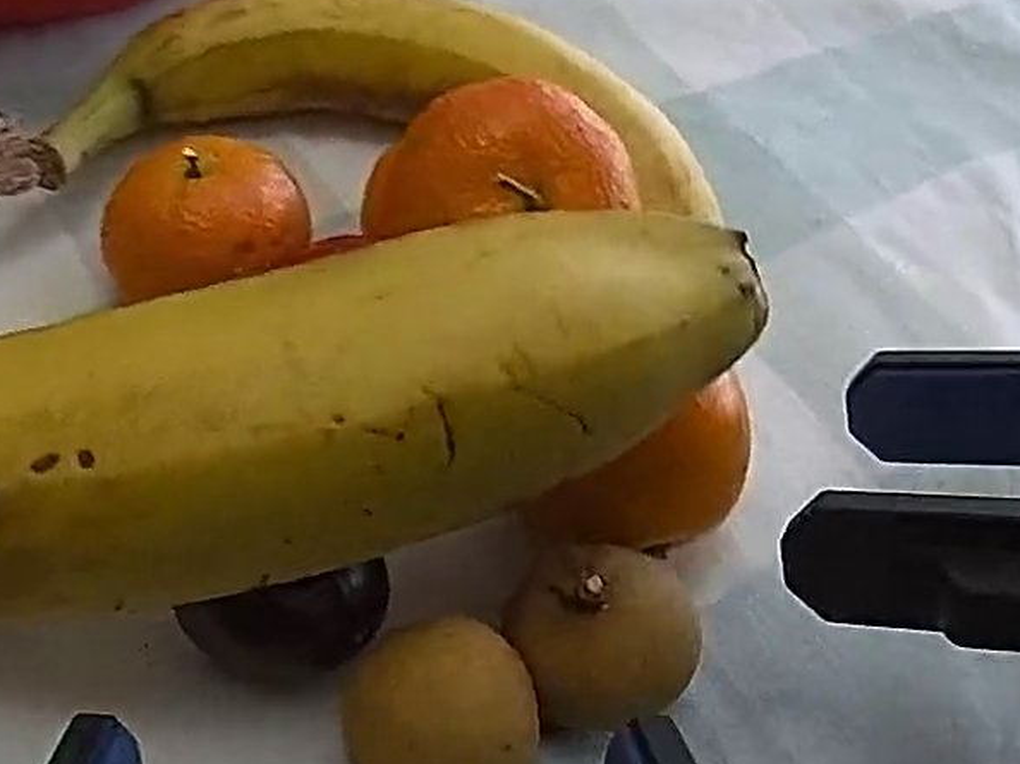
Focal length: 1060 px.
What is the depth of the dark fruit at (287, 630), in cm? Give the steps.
Real span: about 2.7 cm
Endpoints: (200, 652), (388, 606)
Span in pixels = sqrt((388 - 200)^2 + (652 - 606)^2) = 194 px
Distance = focal length * real span / span in pixels = 1060 * 2.7 / 194 = 14.8 cm
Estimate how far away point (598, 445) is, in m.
0.120
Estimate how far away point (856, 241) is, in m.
0.221
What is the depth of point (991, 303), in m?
0.214
